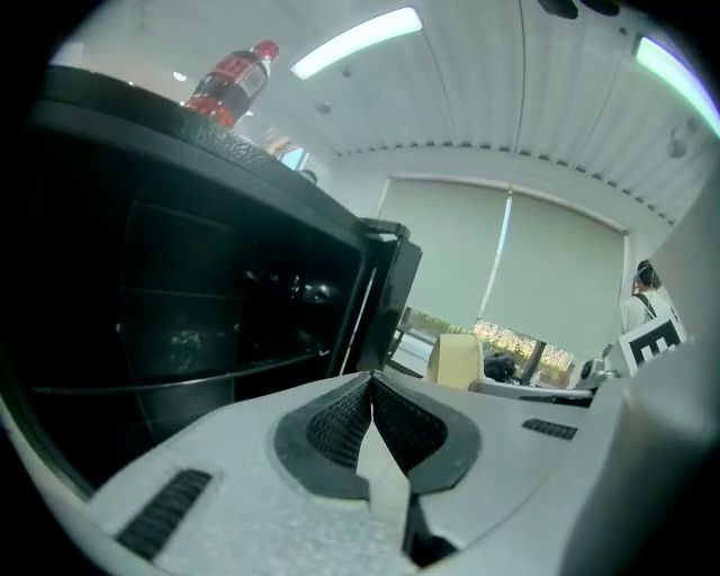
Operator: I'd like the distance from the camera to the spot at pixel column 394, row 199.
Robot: 235.4 cm
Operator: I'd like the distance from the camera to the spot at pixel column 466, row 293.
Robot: 181.0 cm
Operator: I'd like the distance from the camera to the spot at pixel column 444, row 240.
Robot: 196.6 cm
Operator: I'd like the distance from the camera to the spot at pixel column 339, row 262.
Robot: 22.7 cm
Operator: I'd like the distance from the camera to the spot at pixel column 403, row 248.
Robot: 21.0 cm
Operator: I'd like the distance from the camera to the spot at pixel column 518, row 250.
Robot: 152.0 cm
